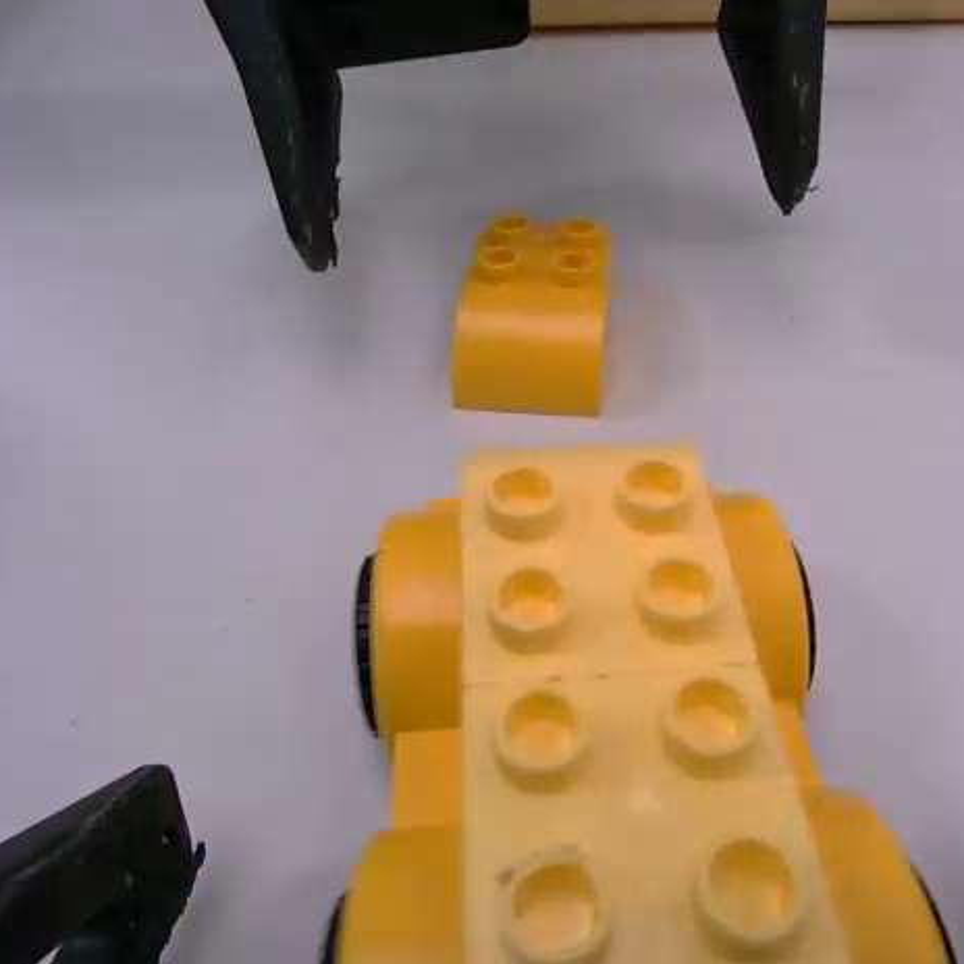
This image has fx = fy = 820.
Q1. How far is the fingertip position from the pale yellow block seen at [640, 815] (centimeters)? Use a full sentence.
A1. Right now, the pale yellow block seen at [640, 815] is 2.2 cm from the gripper tips.

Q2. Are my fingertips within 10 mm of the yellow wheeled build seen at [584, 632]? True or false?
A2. False

